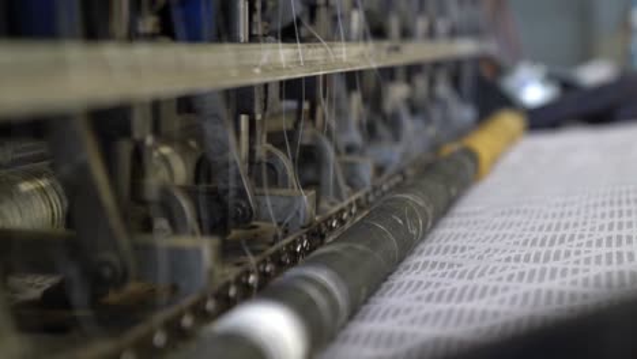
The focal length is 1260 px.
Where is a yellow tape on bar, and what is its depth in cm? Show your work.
Position in the image: (493, 139)
Opposite edges: (443, 152), (523, 114)
Span in the image = sqrt((523 - 443)^2 + (152 - 114)^2) = 89 px
Physical span ≈ 14.0 cm
Depth = focal length * physical span / span in the image = 1260 * 14.0 / 89 = 198.2 cm
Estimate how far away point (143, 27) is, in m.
1.192
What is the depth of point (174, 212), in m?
1.152
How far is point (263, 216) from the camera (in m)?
1.257
